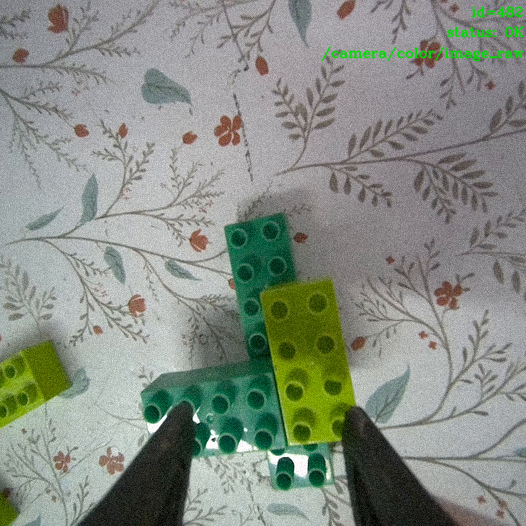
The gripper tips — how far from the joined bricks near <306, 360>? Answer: about 3.3 centimetres
